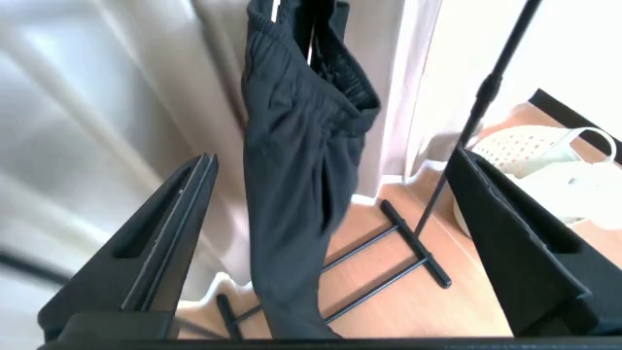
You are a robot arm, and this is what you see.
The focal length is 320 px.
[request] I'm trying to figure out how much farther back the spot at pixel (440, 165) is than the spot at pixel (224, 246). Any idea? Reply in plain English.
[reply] 50.5 cm behind.
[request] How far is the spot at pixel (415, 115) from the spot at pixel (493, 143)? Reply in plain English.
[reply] approx 35.6 cm
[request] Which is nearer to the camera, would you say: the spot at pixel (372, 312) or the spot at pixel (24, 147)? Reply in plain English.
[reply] The spot at pixel (24, 147) sits closer.
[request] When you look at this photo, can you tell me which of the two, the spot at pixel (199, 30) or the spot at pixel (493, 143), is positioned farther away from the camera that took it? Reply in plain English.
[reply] The spot at pixel (493, 143) is the more distant one.
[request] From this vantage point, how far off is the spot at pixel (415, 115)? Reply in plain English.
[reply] Looks like 112.6 cm.
